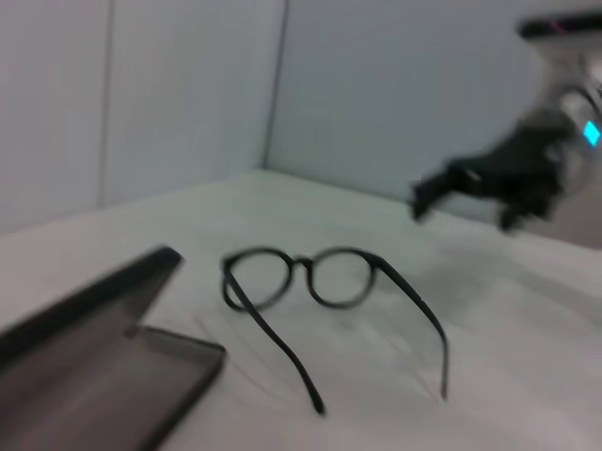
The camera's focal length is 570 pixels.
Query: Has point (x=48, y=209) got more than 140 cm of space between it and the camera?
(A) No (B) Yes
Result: A
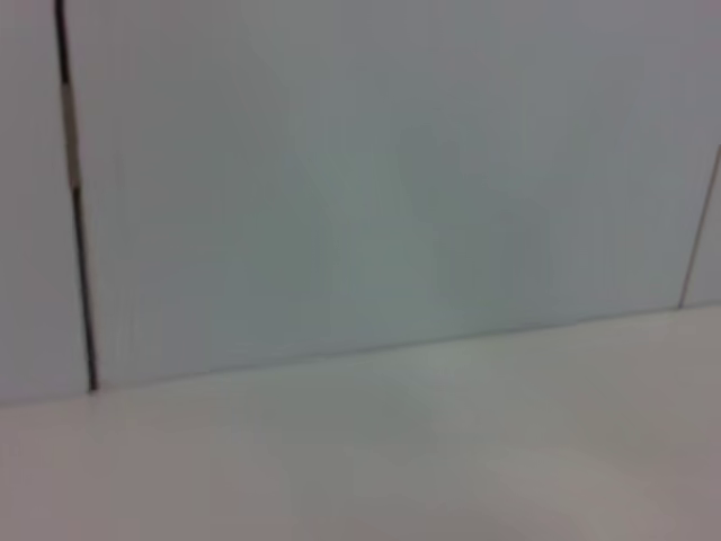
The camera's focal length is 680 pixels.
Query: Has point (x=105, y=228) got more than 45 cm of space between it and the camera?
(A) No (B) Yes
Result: A
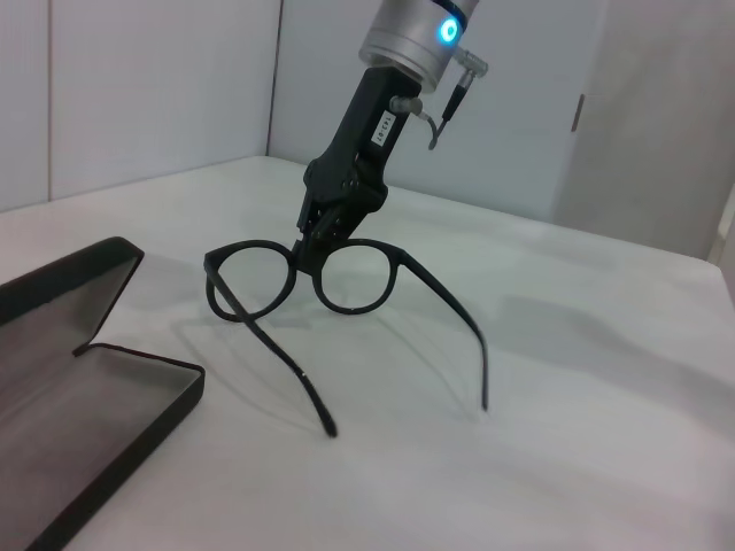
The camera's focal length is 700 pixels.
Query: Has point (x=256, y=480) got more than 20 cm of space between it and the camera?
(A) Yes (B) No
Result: A
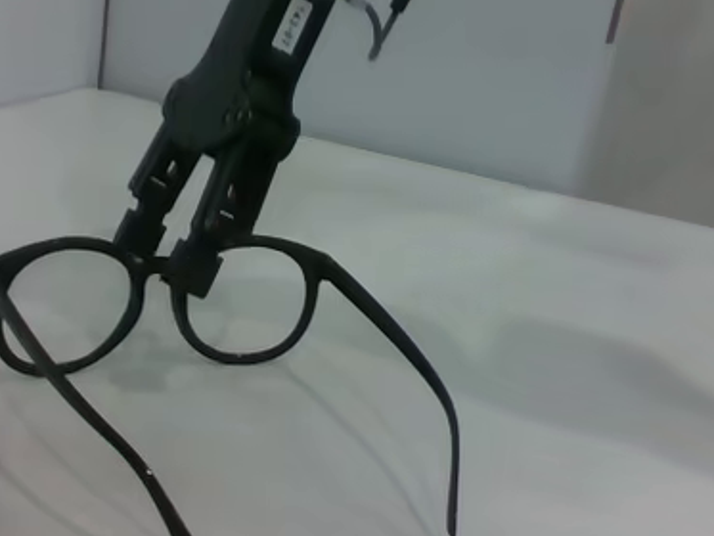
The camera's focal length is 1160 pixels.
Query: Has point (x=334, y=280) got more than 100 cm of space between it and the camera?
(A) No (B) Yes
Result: A
